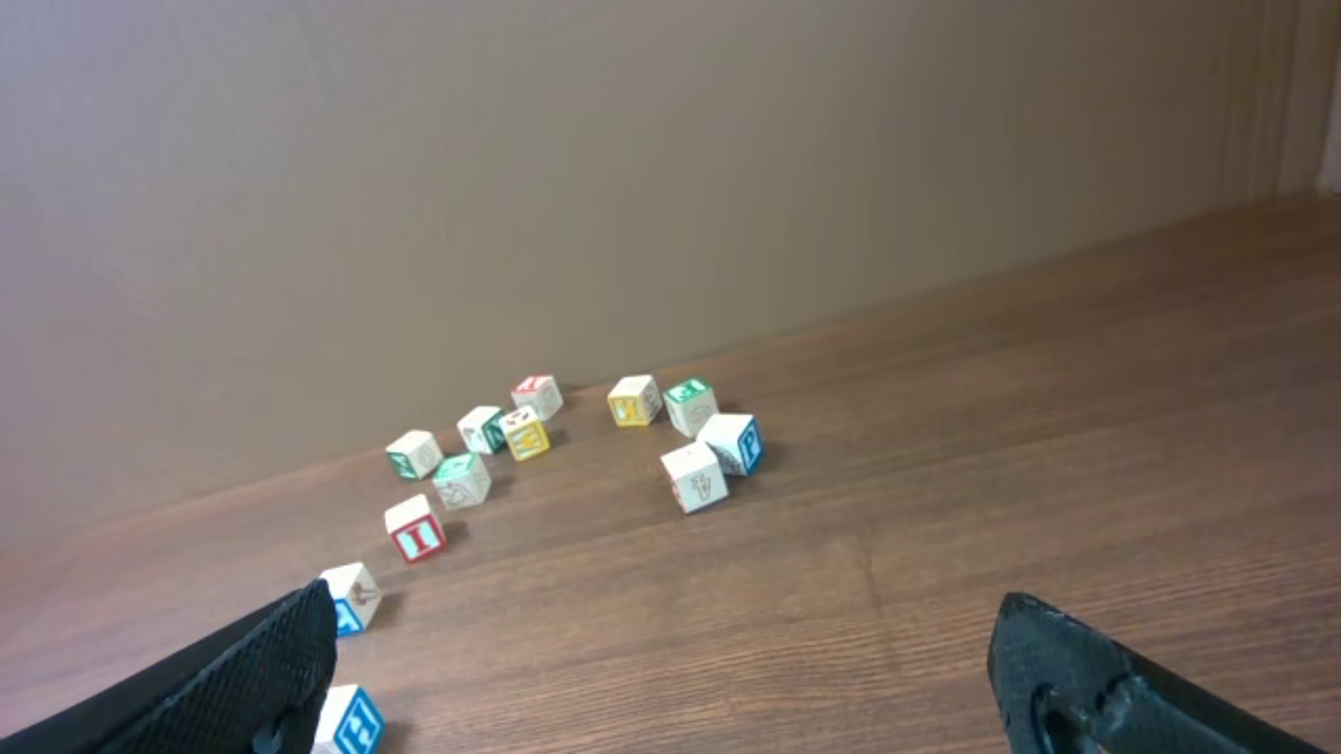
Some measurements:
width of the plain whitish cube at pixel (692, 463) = 1.2 inches
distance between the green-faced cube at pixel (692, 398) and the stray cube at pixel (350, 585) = 10.0 inches
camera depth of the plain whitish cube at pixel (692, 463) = 16.6 inches
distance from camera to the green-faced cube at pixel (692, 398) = 19.7 inches
